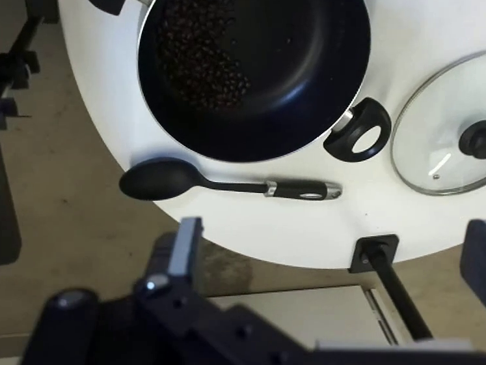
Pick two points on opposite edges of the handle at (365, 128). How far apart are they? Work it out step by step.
True size ~ 8.6 cm
Edges: (341, 160), (383, 107)
Size in pixels = sqrt((383 - 341)**2 + (160 - 107)**2) = 68 px
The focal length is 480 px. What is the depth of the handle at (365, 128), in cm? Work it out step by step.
Depth = focal length * true size / size in pixels = 480 * 8.6 / 68 = 60.7 cm
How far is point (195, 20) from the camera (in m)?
0.574
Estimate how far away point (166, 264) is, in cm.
13.0
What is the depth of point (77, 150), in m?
1.585
